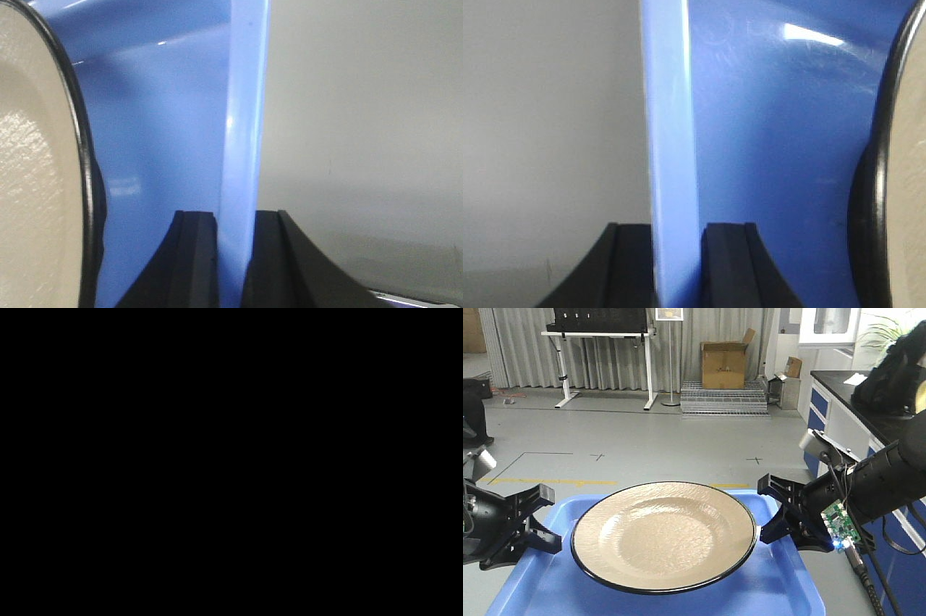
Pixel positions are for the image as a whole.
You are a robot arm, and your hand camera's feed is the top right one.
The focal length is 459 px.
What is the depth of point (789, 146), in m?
0.213
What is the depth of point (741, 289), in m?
0.084
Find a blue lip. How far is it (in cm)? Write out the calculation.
Location: (671, 105)
Edges: (650, 160), (695, 158)
Span in the image = √((695 − 650)² + (160 − 158)²) = 45 px
Real span ≈ 1.1 cm
Distance = focal length × real span ÷ span in the image = 459 × 1.1 ÷ 45 = 11.2 cm
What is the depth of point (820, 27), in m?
0.230
